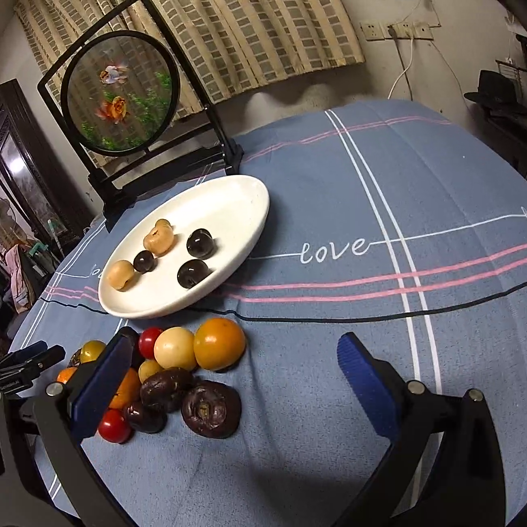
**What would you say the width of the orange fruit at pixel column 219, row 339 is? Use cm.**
The true width of the orange fruit at pixel column 219, row 339 is 3.8 cm.

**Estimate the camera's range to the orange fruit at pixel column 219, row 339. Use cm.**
In this image, the depth of the orange fruit at pixel column 219, row 339 is roughly 17.1 cm.

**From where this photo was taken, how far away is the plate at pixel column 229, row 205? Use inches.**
In this image, the depth of the plate at pixel column 229, row 205 is roughly 13.5 in.

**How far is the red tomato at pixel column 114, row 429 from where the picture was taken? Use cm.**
Seen from the camera, the red tomato at pixel column 114, row 429 lies at a depth of 15.3 cm.

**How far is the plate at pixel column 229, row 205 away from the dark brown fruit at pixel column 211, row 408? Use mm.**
Measured point to point, the plate at pixel column 229, row 205 and the dark brown fruit at pixel column 211, row 408 are 266 mm apart.

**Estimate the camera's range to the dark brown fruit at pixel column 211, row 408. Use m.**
The estimated depth of the dark brown fruit at pixel column 211, row 408 from the camera is 0.146 m.

